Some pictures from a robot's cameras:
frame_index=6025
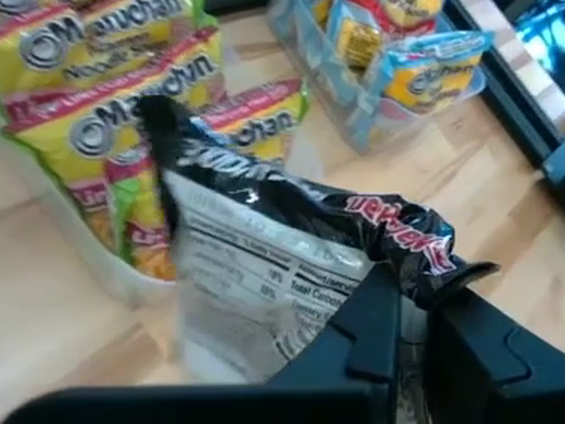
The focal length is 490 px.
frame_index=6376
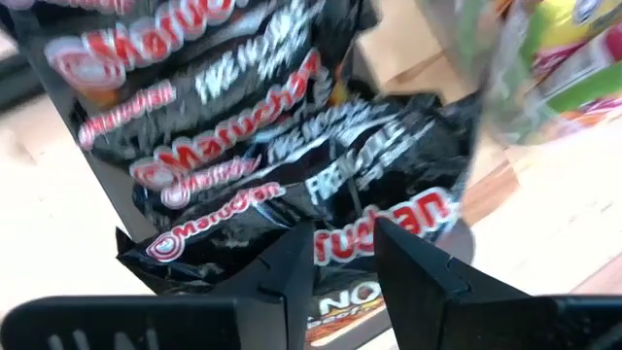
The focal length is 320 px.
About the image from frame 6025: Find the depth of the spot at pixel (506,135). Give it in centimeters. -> 59.3 cm
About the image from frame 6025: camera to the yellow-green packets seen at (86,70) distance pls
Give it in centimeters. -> 28.3 cm
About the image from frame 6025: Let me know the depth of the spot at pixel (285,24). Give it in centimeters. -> 45.4 cm
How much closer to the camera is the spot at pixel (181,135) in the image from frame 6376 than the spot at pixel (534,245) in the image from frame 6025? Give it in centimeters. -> 40.6 cm
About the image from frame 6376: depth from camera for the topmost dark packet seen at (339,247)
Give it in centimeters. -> 10.4 cm
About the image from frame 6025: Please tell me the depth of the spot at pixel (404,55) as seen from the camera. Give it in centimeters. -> 38.0 cm
